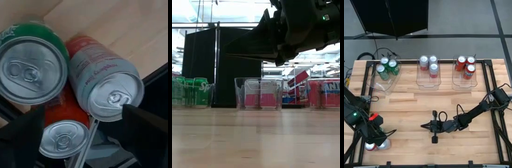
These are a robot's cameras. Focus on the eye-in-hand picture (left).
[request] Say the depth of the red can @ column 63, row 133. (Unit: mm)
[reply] ~153 millimetres
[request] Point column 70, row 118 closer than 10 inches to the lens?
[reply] yes
